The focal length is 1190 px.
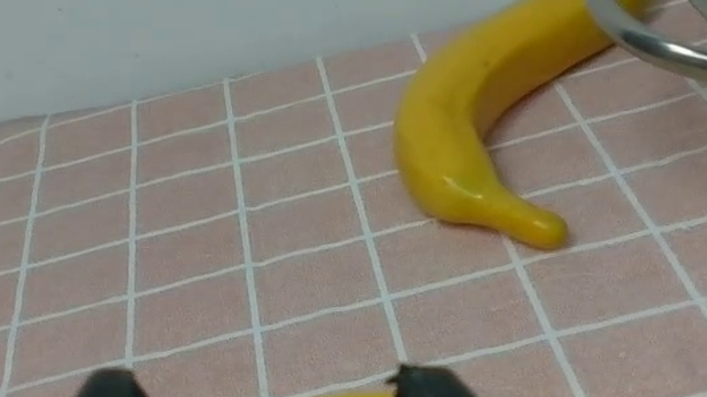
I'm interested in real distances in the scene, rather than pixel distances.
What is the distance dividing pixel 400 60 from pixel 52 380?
239mm

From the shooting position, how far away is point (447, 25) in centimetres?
60.1

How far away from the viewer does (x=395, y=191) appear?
18.72 inches

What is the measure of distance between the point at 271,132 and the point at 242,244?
0.08 metres

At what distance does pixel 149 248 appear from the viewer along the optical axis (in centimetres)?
47.6

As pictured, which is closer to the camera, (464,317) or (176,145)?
(464,317)

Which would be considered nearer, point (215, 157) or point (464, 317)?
point (464, 317)

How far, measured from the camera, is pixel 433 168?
0.45 metres

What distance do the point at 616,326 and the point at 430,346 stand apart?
0.191ft

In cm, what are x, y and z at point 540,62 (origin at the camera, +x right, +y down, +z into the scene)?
(7.9, -5.8, 51.4)

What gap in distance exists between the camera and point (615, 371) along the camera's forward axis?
368mm

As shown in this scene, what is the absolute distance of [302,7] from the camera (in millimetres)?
584

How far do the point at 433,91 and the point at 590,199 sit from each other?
0.270 feet

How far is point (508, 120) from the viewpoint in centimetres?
50.3

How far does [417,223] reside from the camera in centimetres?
45.5

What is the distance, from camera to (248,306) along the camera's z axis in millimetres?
432

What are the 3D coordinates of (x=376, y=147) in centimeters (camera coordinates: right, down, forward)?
(1.0, -2.2, 50.7)

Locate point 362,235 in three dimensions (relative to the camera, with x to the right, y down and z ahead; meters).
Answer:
(0.003, 0.014, 0.456)

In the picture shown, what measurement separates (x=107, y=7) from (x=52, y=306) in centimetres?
17.7

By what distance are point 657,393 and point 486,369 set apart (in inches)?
2.02
